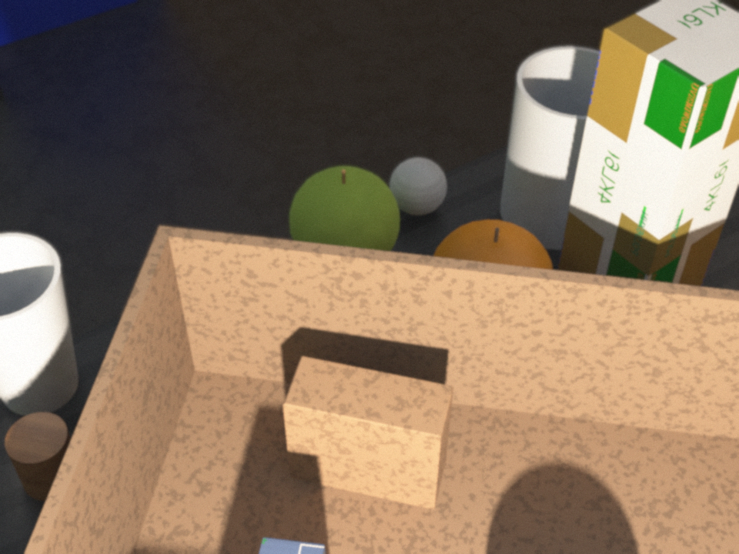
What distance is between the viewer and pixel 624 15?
7.409 ft

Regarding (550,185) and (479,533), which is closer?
(479,533)

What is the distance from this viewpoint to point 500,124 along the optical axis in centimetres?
200.9

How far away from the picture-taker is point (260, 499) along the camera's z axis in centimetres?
58.5

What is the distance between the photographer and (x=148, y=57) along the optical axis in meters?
2.152

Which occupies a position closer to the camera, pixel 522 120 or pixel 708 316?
pixel 708 316

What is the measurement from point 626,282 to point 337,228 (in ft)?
0.641

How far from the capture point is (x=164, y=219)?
1832 millimetres

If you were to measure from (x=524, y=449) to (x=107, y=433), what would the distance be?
24.1 cm

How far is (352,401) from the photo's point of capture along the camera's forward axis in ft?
1.778

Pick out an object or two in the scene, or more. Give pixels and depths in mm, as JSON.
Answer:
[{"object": "cup", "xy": [34, 328], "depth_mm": 565}, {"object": "box", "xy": [658, 146], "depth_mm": 547}]

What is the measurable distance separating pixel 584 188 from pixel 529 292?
98mm

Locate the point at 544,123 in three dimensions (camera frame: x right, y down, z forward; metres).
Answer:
(0.108, -0.095, 0.648)

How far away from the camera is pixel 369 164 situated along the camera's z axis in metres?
1.931

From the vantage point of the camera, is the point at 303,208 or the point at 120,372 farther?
the point at 303,208

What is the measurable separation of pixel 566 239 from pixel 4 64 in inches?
69.56

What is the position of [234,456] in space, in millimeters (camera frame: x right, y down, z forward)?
(-78, 103, 603)

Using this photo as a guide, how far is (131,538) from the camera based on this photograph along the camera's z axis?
21.85 inches
